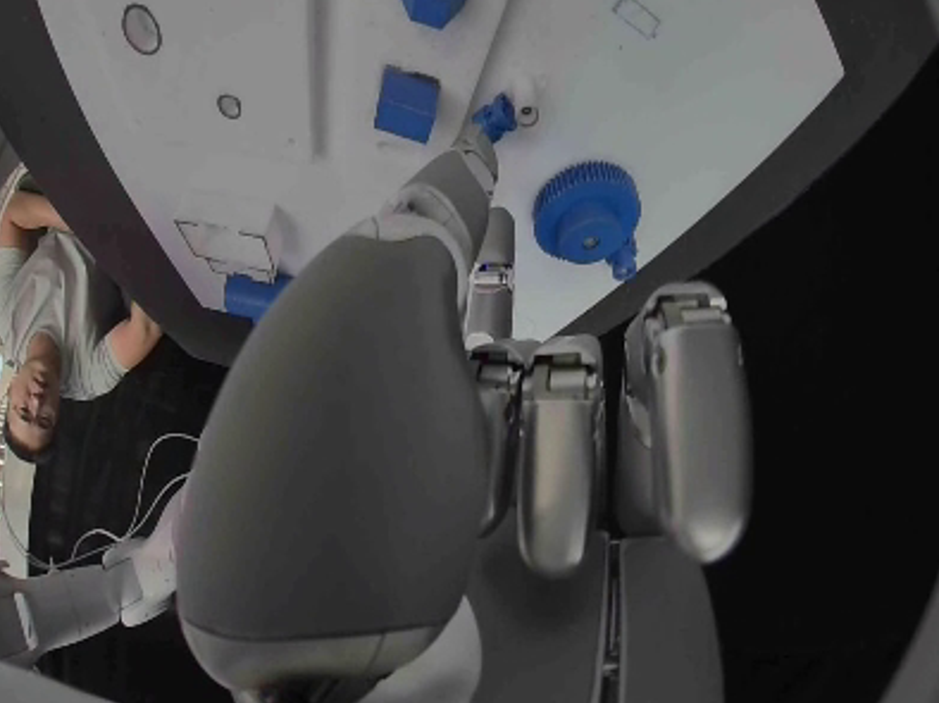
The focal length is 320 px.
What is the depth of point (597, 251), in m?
0.165
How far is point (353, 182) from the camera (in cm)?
15.8
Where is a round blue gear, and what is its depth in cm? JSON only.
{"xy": [587, 213], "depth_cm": 14.7}
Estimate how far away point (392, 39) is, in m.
0.100
